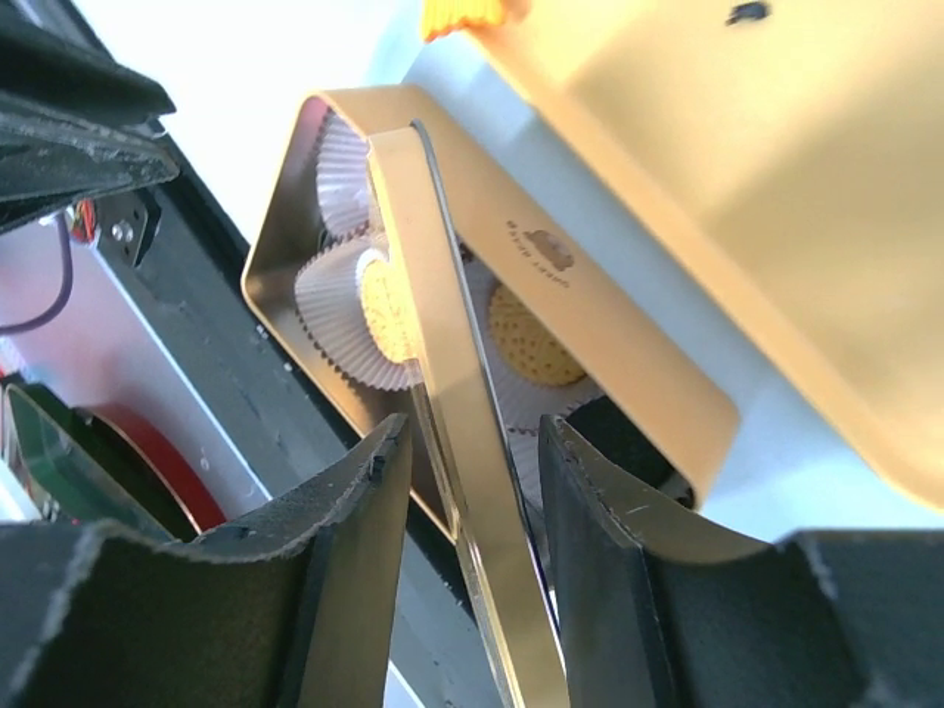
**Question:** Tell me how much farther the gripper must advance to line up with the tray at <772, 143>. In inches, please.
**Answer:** ~2.8 in

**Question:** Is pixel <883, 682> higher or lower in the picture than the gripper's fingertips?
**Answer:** lower

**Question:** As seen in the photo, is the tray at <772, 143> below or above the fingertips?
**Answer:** above

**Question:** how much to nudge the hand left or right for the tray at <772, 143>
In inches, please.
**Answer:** right by 3.4 in

